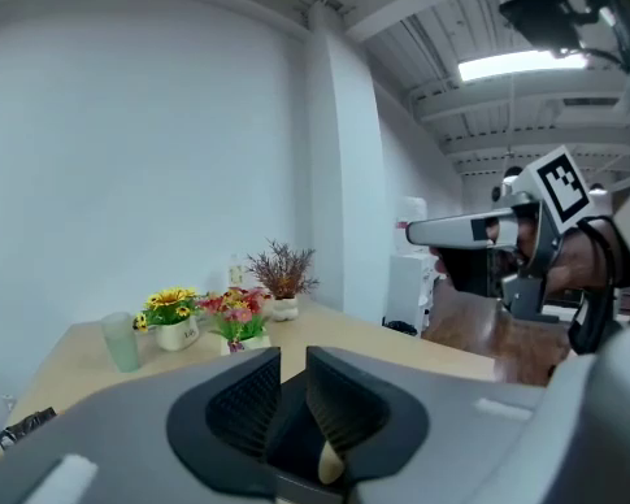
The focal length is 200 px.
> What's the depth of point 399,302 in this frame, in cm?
It's 156.5 centimeters away.
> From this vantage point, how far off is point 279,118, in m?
Depth: 1.048 meters.
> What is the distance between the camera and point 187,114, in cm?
That's 69.3 centimeters.
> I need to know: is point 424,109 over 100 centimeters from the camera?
yes
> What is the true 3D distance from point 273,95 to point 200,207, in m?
They're about 0.841 meters apart.
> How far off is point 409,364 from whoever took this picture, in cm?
I'd say 40.5 centimeters.
